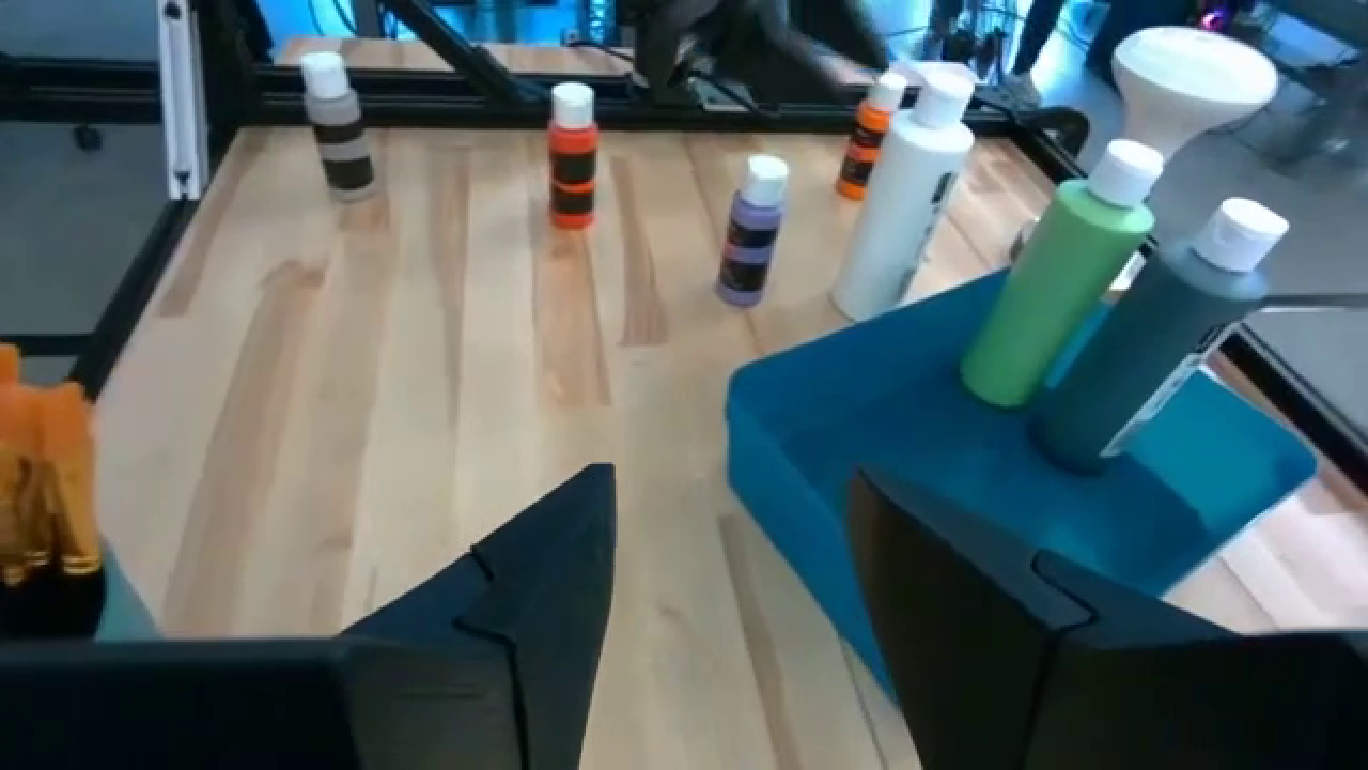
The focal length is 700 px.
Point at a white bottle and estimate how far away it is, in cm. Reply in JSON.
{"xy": [928, 142], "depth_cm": 38.8}
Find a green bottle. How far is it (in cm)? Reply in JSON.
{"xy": [1095, 225], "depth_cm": 34.4}
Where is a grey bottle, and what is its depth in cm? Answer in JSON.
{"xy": [1200, 287], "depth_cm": 31.7}
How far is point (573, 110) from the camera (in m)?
0.459
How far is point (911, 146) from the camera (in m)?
0.392
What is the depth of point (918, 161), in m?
0.393
